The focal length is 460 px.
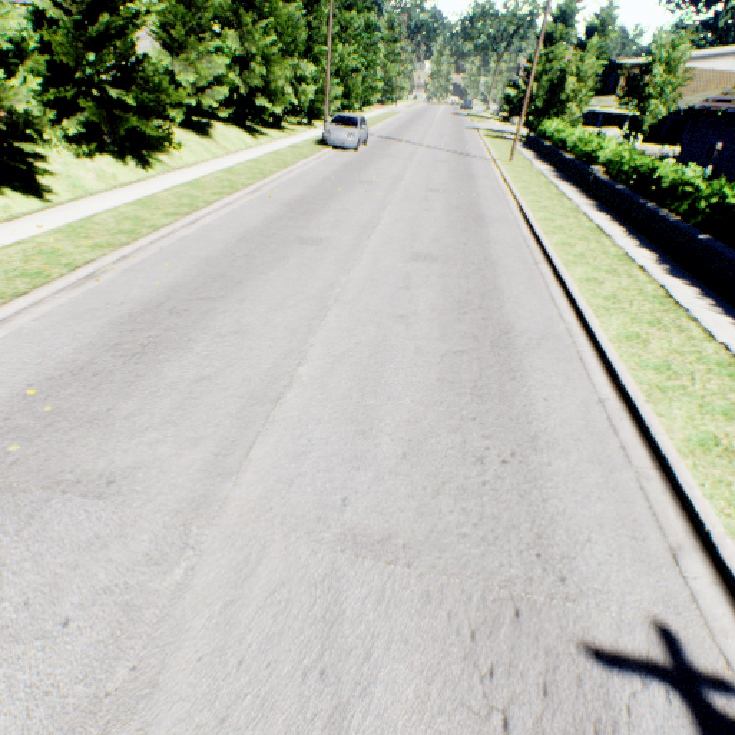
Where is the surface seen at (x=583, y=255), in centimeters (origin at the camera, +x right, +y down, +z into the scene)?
(534, -278, 1141)

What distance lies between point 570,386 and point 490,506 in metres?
2.79

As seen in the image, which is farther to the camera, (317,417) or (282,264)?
(282,264)

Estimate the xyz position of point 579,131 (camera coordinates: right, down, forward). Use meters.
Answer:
(12.49, -14.00, 27.04)

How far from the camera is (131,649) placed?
10.0 ft

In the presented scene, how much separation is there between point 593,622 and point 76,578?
3.93 m

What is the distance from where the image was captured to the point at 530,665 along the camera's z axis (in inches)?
129

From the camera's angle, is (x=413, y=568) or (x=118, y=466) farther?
(x=118, y=466)

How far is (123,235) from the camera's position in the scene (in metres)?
9.60

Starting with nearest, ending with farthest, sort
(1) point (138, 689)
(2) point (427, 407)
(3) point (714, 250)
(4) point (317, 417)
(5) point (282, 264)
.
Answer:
(1) point (138, 689)
(4) point (317, 417)
(2) point (427, 407)
(5) point (282, 264)
(3) point (714, 250)

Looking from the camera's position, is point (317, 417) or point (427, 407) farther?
point (427, 407)

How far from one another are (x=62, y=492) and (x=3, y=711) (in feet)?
5.69

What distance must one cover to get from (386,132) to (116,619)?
37.9 metres

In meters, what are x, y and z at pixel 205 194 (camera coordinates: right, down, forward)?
(-4.80, -5.14, 13.28)

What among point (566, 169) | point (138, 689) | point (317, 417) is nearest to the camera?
point (138, 689)

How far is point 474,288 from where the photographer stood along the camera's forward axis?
9.17 m

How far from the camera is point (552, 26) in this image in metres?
54.0

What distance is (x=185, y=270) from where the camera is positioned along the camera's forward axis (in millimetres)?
8615

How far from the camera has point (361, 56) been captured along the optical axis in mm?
48114

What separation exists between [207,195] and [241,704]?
13.1 m

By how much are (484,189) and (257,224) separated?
10737mm

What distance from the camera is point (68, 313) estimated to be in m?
6.81

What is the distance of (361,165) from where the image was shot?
2078cm
